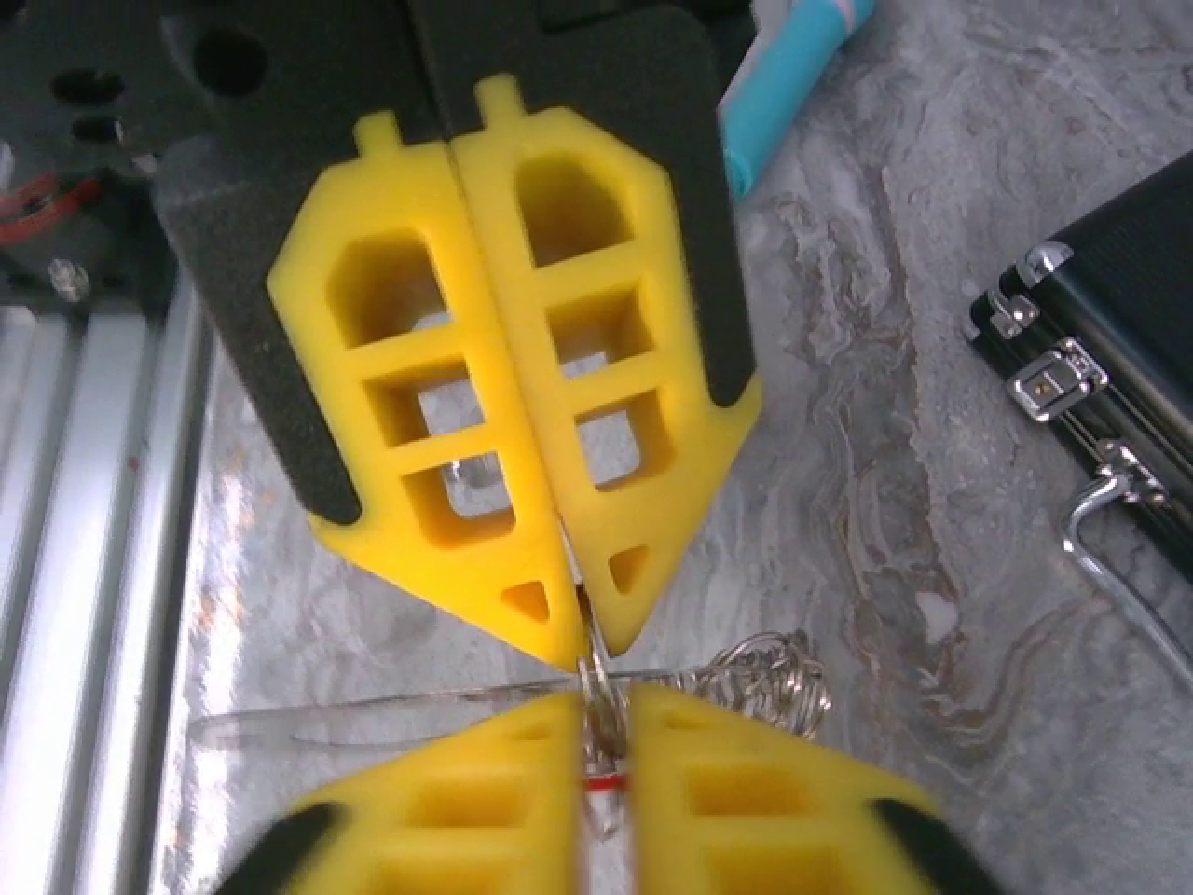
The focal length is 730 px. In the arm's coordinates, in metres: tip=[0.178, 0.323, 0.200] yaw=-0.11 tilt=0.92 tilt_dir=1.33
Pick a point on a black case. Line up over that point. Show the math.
Black case: at (1087, 325)
Where the gripper would land: (518, 781)
Error right in the picture ~ 0.226 m
Error up in the picture ~ 0.169 m
Picture right, in the arm's axes = (cos(yaw), sin(yaw)) = (cos(-0.11), sin(-0.11)) = (0.994, -0.110)
Picture up, in the arm's axes = (-sin(yaw), cos(yaw)) = (0.110, 0.994)
Move = error right * picture right + error up * picture up = 0.226 * (0.994, -0.110) + 0.169 * (0.110, 0.994) = (0.243, 0.143) m
Target = tip + move = (0.178, 0.323) + (0.243, 0.143) = (0.421, 0.466) m
Distance to move = sqrt(0.243**2 + 0.143**2) = 0.282 m
Lined up to begin with (within 0.02 m)? 0.282 >= 0.02, so no
